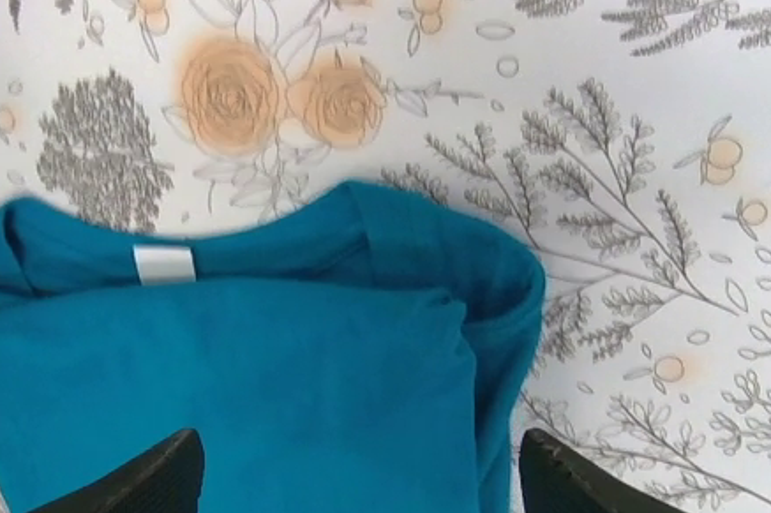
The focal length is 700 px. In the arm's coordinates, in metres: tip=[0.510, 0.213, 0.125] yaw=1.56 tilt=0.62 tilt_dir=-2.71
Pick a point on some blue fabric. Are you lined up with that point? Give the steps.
Blue fabric: at (348, 346)
Going straight down, the gripper lands at: (425, 353)
Offset right in the picture ≈ -0.025 m
Offset up in the picture ≈ -0.001 m
Picture right, in the arm's axes = (cos(yaw), sin(yaw)) = (cos(1.56), sin(1.56)) = (0.011, 1.000)
Picture up, in the arm's axes = (-sin(yaw), cos(yaw)) = (-1.000, 0.011)
Move = offset right * picture right + offset up * picture up = -0.025 * (0.011, 1.000) + (-0.001) * (-1.000, 0.011) = (0.001, -0.025) m
Goal = tip + move = (0.510, 0.213) + (0.001, -0.025) = (0.511, 0.188) m
Length of the move = sqrt(0.001^2 + (-0.025)^2) = 0.025 m
Lined up (within 0.02 m)? 0.025 >= 0.02, so no
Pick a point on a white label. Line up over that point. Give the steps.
White label: at (163, 265)
Going straight down, the gripper lands at: (425, 353)
Offset right in the picture ≈ -0.111 m
Offset up in the picture ≈ 0.014 m
Picture right, in the arm's axes = (cos(yaw), sin(yaw)) = (cos(1.56), sin(1.56)) = (0.011, 1.000)
Picture up, in the arm's axes = (-sin(yaw), cos(yaw)) = (-1.000, 0.011)
Move = offset right * picture right + offset up * picture up = -0.111 * (0.011, 1.000) + 0.014 * (-1.000, 0.011) = (-0.015, -0.111) m
Goal = tip + move = (0.510, 0.213) + (-0.015, -0.111) = (0.495, 0.102) m
Length of the move = sqrt((-0.015)^2 + (-0.111)^2) = 0.112 m
Lined up already (within 0.02 m)? 0.112 >= 0.02, so no
